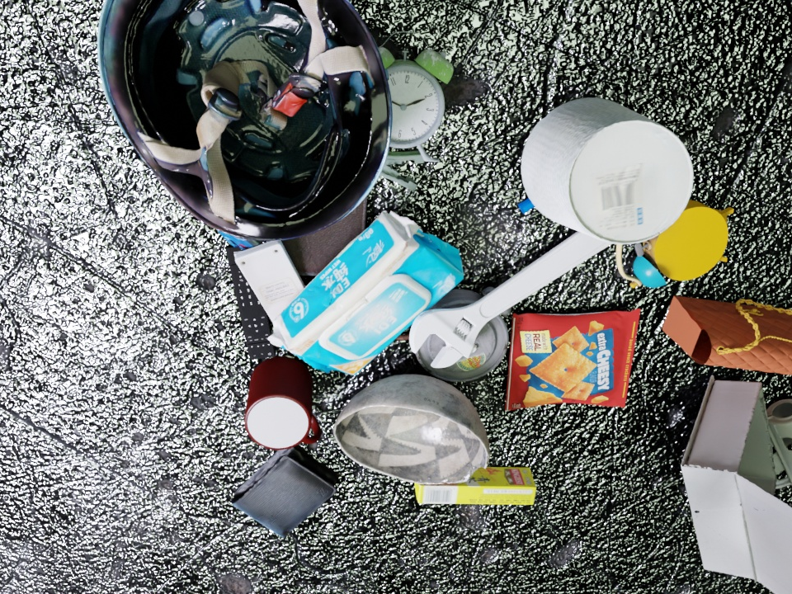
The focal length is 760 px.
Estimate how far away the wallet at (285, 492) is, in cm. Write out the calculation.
Opposite edges: (253, 519), (315, 460)
Real size ≈ 10.7 cm
Apparent size = √((315 - 253)² + (519 - 460)²) = 86 px
Distance from the camera = focal length × real size / apparent size = 760 × 10.7 / 86 = 94.6 cm
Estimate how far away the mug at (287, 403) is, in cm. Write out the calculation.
Opposite edges: (281, 356), (281, 449)
Real size ≈ 10.6 cm
Apparent size = 449 - 356 = 93 px
Distance from the camera = focal length × real size / apparent size = 760 × 10.6 / 93 = 86.6 cm
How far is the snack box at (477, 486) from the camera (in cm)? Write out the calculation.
Opposite edges: (414, 486), (536, 486)
Real size ≈ 15.2 cm
Apparent size = 536 - 414 = 122 px
Distance from the camera = focal length × real size / apparent size = 760 × 15.2 / 122 = 94.7 cm
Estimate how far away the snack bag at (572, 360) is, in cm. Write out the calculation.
Opposite edges: (508, 359), (633, 359)
Real size ≈ 14.4 cm
Apparent size = 633 - 508 = 125 px
Distance from the camera = focal length × real size / apparent size = 760 × 14.4 / 125 = 87.6 cm
